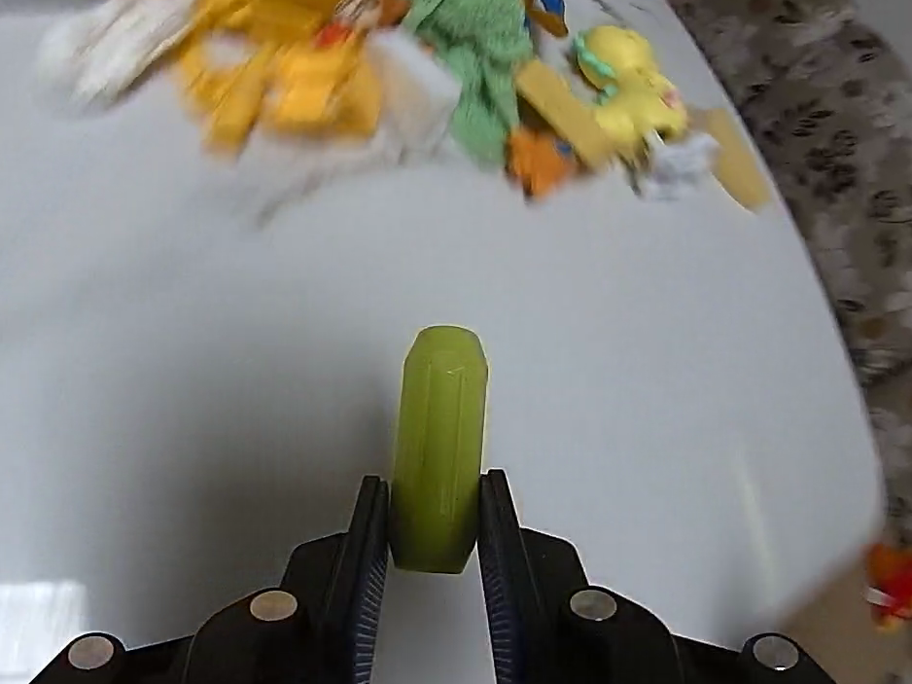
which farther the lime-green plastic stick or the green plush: The green plush
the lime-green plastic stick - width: 0.018 meters
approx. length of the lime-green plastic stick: 0.052 meters
